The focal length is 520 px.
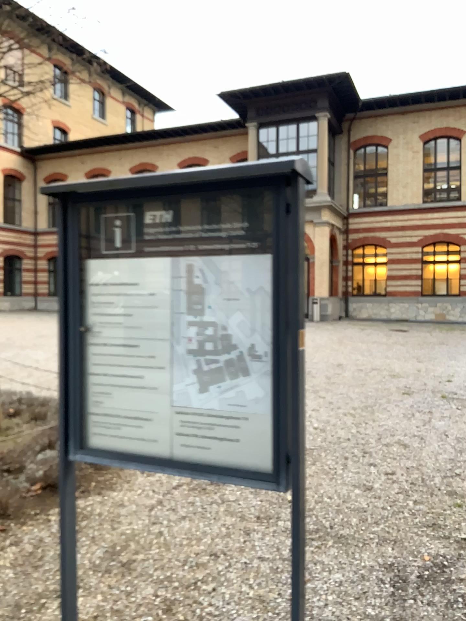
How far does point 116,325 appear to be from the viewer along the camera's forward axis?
2.15m

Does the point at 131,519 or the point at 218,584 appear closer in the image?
the point at 218,584

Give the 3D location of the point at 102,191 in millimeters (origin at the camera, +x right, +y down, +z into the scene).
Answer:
(-526, -453, 2115)

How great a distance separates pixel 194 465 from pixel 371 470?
9.11ft

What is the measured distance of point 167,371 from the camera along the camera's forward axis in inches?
81.0

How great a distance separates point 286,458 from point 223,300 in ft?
2.04

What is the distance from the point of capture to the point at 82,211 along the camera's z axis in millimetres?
2195

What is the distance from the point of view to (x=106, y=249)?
85.6 inches

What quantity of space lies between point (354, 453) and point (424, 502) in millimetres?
1033

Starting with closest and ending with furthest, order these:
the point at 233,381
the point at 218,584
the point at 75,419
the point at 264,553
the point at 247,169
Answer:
the point at 247,169 < the point at 233,381 < the point at 75,419 < the point at 218,584 < the point at 264,553

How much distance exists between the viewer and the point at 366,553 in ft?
10.00

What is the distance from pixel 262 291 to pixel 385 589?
187 centimetres

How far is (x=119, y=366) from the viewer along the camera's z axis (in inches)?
84.7

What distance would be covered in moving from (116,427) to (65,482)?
1.17 ft

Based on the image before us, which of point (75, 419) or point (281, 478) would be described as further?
point (75, 419)

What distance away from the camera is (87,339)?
221cm

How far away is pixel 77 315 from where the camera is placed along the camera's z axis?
2.22 metres

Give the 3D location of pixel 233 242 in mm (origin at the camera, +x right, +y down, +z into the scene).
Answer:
(4, -227, 1942)

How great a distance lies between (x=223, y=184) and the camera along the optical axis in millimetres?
1893

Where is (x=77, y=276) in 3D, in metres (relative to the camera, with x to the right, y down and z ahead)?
(-0.66, -0.12, 2.22)

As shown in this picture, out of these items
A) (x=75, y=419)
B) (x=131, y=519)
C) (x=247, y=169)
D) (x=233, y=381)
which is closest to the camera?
(x=247, y=169)

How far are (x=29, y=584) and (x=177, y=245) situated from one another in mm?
1968

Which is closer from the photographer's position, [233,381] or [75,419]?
[233,381]
